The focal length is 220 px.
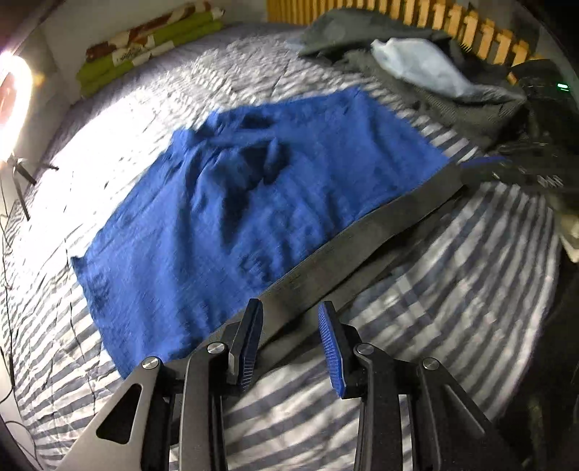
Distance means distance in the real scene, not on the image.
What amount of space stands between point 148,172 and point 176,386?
24.8 centimetres

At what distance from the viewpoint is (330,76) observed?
0.307m

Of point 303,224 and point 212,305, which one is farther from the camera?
point 303,224

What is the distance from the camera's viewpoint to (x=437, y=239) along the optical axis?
161 mm

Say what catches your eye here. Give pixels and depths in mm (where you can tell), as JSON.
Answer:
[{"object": "dark grey waistband", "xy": [362, 247], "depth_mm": 153}, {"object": "ring light", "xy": [14, 109]}]

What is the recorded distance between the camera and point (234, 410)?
114 millimetres

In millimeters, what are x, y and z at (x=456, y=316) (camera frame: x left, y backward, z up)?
(-129, -128, -61)

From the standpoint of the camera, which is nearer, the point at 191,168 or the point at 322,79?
the point at 191,168

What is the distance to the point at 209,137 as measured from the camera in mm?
227

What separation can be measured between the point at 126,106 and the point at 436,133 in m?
0.643

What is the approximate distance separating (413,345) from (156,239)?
224mm

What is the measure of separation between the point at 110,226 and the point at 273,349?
22.0 centimetres

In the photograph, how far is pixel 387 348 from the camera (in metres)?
0.126

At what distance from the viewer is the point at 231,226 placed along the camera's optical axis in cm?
17.3

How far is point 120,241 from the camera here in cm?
18.3

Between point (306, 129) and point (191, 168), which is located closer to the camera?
point (191, 168)

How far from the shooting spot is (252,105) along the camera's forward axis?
267mm

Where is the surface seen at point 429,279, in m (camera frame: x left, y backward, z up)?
(-0.108, -0.145, -0.032)
